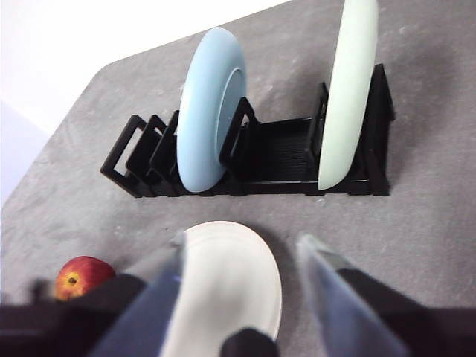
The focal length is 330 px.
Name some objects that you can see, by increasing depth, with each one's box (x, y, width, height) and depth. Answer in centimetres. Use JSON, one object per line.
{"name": "white plate", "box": [318, 0, 60, 190], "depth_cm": 23.3}
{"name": "light blue plate", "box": [177, 28, 69, 165], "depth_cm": 32.9}
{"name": "white plate", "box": [161, 221, 121, 136], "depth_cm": 38.1}
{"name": "red apple", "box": [55, 256, 60, 44], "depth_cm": 42.3}
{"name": "black dish rack", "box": [100, 64, 295, 134], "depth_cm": 44.8}

